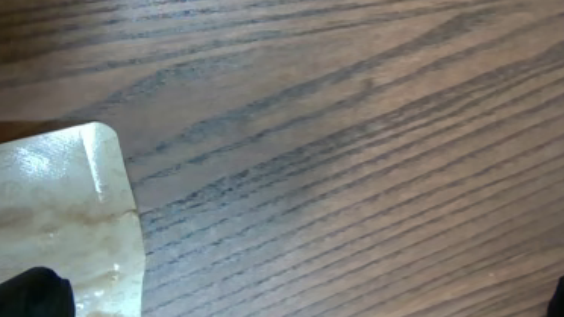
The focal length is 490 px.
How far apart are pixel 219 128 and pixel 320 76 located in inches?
1.43

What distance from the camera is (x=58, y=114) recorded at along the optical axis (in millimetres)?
136

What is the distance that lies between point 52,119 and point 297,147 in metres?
0.074

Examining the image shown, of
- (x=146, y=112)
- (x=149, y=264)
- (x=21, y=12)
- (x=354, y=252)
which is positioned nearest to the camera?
(x=21, y=12)

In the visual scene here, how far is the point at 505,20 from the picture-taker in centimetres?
17.3

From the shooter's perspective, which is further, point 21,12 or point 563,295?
point 21,12

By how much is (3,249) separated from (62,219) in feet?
0.050

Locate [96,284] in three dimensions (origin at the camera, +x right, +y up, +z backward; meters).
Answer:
(-0.053, -0.036, -0.146)

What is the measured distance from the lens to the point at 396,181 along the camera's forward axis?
185 mm

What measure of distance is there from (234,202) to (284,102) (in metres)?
0.037

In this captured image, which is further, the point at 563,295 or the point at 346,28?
the point at 346,28

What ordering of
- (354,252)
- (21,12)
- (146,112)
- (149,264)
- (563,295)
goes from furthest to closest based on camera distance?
1. (354,252)
2. (149,264)
3. (146,112)
4. (21,12)
5. (563,295)

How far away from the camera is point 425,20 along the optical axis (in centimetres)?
16.2

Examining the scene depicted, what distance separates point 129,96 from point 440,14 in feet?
0.342

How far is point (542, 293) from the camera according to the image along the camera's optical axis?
24.6 centimetres

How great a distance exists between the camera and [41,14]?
12.5cm

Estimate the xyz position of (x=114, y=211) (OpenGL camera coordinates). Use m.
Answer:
(-0.048, -0.015, -0.144)

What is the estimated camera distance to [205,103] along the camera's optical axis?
14.8 centimetres

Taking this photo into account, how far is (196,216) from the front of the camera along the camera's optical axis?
0.534 ft

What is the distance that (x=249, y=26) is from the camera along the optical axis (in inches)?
5.64

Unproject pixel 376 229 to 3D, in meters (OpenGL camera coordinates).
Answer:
(0.037, -0.027, -0.191)

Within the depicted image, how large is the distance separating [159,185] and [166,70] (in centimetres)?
3.6
